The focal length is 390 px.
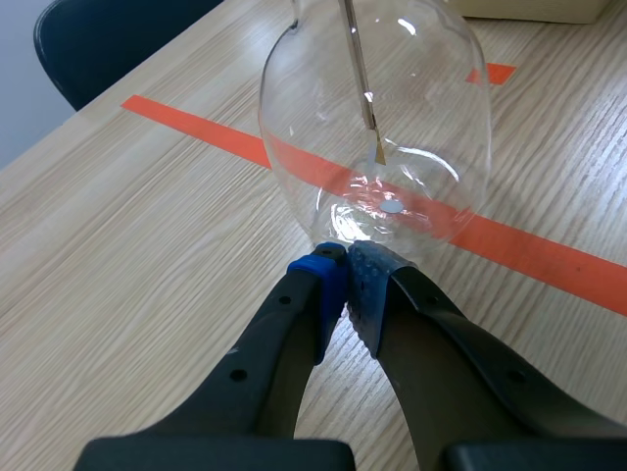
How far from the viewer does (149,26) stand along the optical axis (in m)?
0.47

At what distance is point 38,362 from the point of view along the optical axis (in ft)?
0.69

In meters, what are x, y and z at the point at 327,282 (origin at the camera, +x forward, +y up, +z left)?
(0.105, -0.011, -0.003)

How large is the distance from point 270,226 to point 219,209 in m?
0.04

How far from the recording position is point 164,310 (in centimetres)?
20.5

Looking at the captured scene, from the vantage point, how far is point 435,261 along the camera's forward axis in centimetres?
17.2

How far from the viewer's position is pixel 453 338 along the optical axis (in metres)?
0.07

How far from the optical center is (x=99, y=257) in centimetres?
25.0

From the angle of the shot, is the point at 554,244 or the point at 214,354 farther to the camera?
the point at 214,354

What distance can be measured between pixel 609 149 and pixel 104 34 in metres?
0.52

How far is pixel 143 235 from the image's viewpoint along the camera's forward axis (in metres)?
0.25

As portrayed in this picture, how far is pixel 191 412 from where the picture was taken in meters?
0.06

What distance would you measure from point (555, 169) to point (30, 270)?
1.081ft

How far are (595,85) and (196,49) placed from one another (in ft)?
1.22

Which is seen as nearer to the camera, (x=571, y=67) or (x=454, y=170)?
(x=454, y=170)

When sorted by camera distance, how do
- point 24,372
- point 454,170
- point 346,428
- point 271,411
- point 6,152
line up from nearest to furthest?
1. point 271,411
2. point 346,428
3. point 454,170
4. point 24,372
5. point 6,152

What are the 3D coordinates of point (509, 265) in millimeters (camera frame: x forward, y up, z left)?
(160, -9, -81)
